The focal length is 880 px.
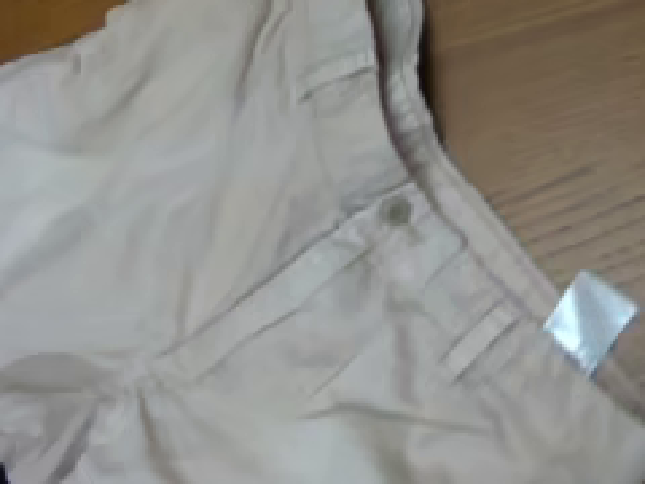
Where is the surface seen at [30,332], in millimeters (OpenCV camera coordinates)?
(-176, 54, 559)

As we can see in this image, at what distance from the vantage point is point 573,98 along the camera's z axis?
48.3 cm

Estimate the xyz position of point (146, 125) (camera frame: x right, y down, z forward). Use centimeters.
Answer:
(-10.5, -7.2, 54.1)

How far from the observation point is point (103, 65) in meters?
0.555

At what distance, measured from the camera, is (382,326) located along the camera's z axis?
500mm

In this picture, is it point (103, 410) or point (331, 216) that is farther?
point (103, 410)

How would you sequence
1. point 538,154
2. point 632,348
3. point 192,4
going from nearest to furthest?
point 632,348 → point 538,154 → point 192,4

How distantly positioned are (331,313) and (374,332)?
1.11 inches

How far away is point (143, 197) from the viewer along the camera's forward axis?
21.39 inches

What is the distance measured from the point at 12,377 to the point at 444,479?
0.897 feet

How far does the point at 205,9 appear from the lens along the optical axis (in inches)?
20.94

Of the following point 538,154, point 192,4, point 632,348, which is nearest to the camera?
point 632,348

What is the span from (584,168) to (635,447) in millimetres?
152

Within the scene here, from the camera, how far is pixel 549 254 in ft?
1.556

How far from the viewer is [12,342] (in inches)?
22.08

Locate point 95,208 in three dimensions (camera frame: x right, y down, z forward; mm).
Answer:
(-137, -21, 550)

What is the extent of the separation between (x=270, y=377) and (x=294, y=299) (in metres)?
0.047

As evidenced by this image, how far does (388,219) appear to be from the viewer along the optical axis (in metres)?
0.508

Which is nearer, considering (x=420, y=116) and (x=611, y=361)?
(x=611, y=361)

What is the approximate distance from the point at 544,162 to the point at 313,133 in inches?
5.23

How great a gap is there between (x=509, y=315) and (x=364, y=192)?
0.355 ft

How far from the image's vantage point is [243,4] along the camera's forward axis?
52.1cm
